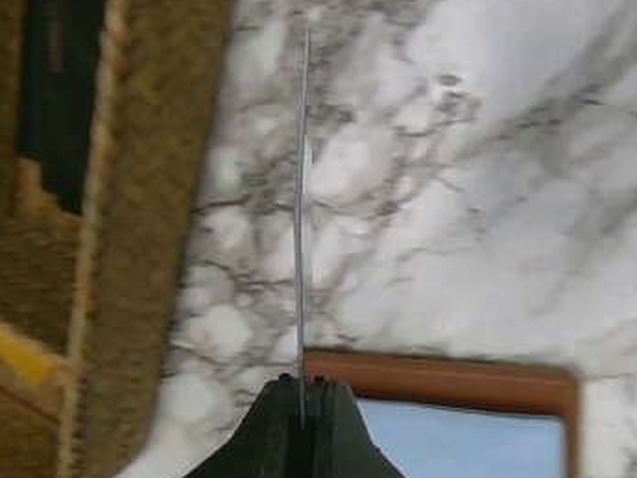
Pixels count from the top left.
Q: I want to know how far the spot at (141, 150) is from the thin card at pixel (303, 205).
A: Going straight from the spot at (141, 150) to the thin card at pixel (303, 205) covers 0.06 meters.
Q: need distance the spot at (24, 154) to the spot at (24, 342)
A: In the real scene, the spot at (24, 154) and the spot at (24, 342) are separated by 0.09 meters, point to point.
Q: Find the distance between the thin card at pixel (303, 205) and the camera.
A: The thin card at pixel (303, 205) is at a depth of 0.26 meters.
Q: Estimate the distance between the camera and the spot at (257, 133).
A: The spot at (257, 133) appears at a camera distance of 0.26 meters.
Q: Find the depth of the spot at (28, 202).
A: The spot at (28, 202) has a depth from the camera of 0.31 meters.
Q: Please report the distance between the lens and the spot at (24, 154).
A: The range from the camera to the spot at (24, 154) is 0.30 meters.
